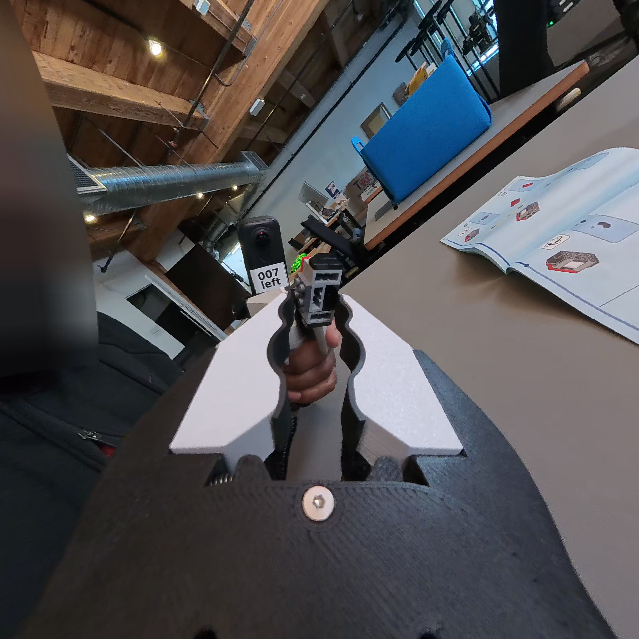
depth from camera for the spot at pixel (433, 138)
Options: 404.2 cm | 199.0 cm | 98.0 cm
98.0 cm
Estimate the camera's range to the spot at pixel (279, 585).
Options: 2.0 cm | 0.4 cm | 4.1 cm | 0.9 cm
4.1 cm
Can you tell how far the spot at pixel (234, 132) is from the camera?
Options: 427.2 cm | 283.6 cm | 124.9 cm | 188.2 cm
427.2 cm
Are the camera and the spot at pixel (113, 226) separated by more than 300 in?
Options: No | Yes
No
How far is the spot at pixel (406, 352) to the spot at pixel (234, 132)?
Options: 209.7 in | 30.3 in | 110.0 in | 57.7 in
209.7 in
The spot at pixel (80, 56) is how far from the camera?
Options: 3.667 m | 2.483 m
2.483 m
